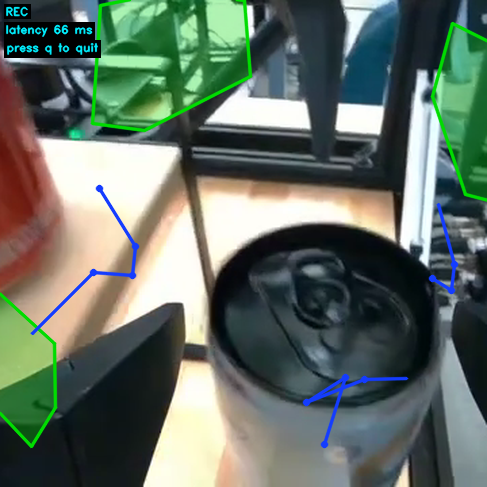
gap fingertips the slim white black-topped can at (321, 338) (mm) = 15
